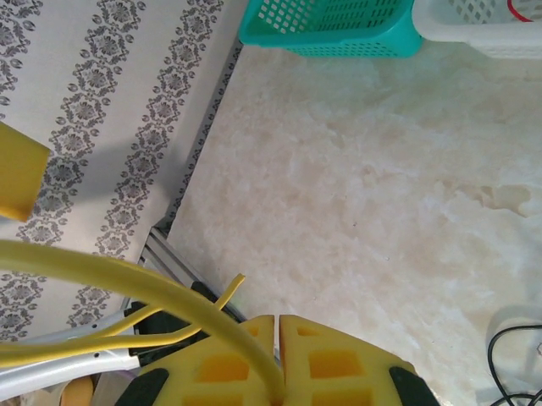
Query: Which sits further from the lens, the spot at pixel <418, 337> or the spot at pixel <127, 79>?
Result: The spot at pixel <127, 79>
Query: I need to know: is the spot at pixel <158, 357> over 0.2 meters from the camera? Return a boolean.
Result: True
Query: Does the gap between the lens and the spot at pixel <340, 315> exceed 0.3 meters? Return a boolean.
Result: True
